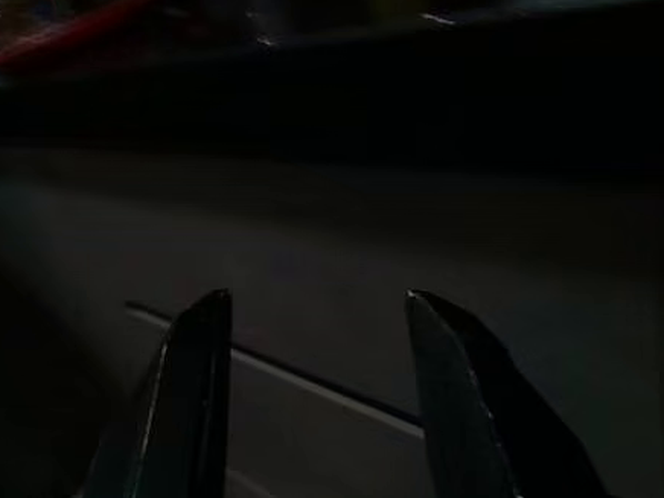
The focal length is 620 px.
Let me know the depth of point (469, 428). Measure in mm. 82 mm.
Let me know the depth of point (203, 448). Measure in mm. 72 mm.
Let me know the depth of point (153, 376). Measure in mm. 80 mm.
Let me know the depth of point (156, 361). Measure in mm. 84 mm.
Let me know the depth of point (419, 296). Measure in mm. 106 mm.
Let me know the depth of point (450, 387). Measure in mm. 90 mm.
